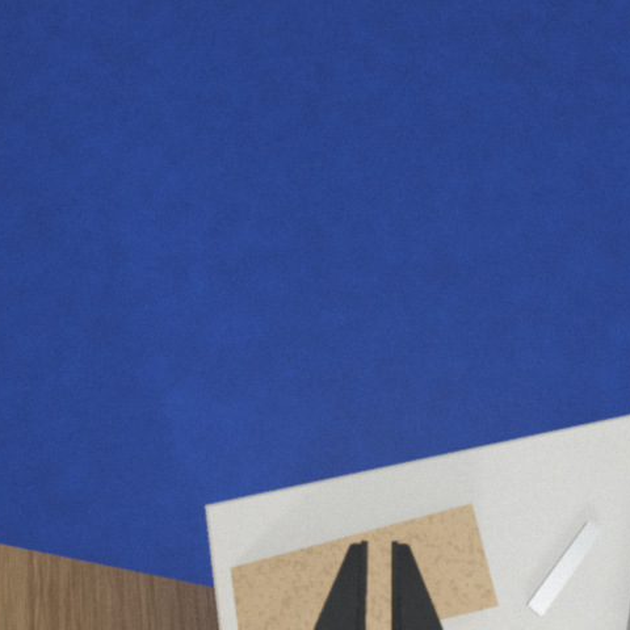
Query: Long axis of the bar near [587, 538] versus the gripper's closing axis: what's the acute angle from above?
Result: 50°
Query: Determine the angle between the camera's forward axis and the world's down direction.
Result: 24°
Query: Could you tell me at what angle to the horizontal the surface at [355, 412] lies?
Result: 0°
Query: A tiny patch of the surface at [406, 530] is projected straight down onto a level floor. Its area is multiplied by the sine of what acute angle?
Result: 70°
